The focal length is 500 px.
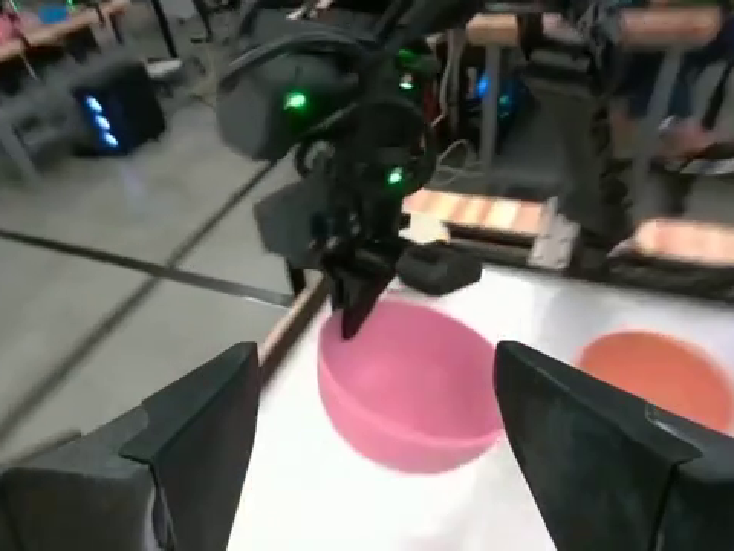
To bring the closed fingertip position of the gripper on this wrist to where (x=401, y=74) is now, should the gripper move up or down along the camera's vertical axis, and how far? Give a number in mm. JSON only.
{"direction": "up", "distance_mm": 145}

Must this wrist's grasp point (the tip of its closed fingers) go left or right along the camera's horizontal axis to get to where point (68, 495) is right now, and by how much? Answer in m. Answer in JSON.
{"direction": "left", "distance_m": 0.028}

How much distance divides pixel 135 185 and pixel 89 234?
566mm

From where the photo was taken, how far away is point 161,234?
256.6cm

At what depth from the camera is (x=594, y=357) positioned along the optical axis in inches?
23.92

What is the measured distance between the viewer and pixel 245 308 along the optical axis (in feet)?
6.80

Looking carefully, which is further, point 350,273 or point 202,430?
point 350,273

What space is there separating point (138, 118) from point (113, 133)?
23.0cm

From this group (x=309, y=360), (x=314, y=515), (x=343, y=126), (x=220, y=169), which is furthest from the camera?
(x=220, y=169)

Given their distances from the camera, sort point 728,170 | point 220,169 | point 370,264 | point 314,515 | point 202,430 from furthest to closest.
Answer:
point 220,169, point 728,170, point 314,515, point 370,264, point 202,430

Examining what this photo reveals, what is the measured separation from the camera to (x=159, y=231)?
8.516 ft

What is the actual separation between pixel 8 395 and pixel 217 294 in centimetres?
87.2

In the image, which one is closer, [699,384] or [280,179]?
[699,384]

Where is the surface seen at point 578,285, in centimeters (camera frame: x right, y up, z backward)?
(33.5, -1.6, -81.2)

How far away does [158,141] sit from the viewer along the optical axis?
359.5cm

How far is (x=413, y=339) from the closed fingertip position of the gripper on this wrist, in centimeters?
31.1

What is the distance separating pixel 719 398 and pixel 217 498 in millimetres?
617

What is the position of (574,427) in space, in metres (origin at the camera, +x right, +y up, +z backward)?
(0.032, -0.024, -0.079)

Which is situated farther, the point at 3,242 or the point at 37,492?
the point at 3,242

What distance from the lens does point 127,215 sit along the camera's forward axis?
9.012ft

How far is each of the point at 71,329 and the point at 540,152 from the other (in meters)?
2.52

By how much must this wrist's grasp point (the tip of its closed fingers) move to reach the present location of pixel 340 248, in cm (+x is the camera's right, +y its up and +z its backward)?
(-2.0, 3.8, -21.5)

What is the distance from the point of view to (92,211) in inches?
110.23

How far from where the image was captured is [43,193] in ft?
9.95

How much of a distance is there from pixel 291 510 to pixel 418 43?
19.06 inches

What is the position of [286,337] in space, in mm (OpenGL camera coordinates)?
(-123, -94, -742)

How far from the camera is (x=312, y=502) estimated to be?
1.810 ft
